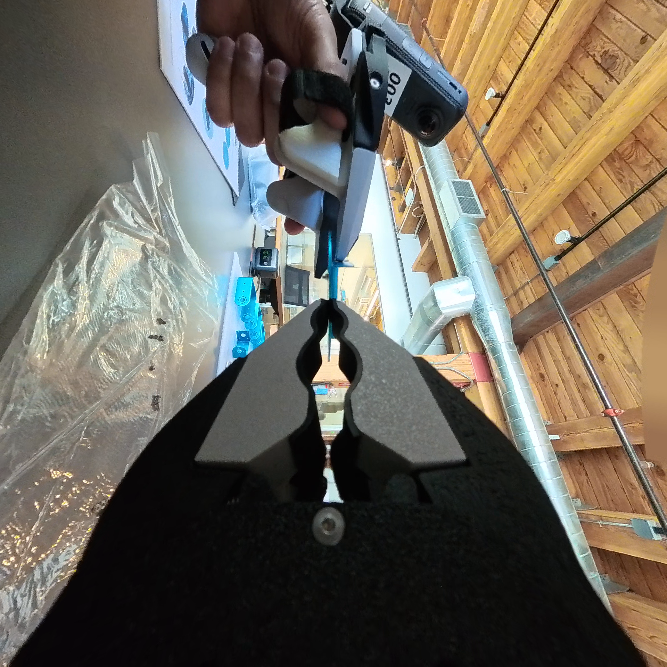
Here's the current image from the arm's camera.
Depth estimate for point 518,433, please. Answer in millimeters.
roughly 2442mm
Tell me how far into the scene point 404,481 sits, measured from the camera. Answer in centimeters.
roughly 5.9cm
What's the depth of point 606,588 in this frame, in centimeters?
roughly 217.9cm
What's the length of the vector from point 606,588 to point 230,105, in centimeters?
roughly 365.7cm
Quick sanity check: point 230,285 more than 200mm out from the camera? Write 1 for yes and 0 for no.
1
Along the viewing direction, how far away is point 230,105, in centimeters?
roughly 18.6cm
